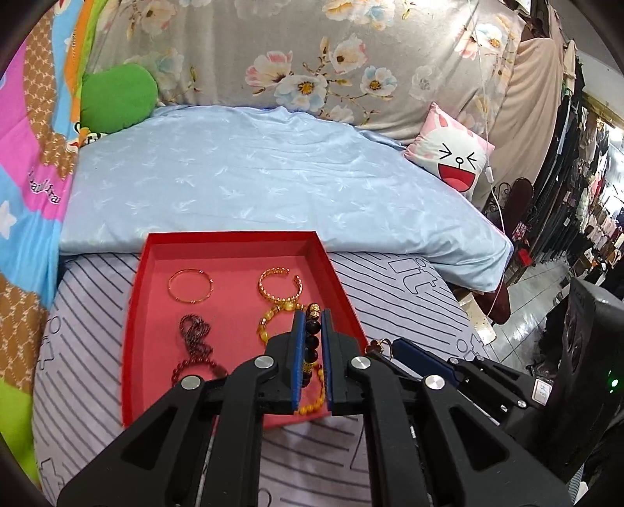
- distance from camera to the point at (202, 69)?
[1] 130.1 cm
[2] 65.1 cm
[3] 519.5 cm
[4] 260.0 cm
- 2
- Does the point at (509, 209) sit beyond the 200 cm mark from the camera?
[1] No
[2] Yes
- 1
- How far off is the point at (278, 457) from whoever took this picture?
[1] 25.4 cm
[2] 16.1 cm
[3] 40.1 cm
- 2
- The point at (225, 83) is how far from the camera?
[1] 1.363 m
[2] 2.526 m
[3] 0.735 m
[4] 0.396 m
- 3
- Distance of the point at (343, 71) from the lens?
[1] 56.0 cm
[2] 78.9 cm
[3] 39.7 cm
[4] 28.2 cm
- 2
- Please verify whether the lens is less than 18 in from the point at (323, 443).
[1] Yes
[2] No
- 1
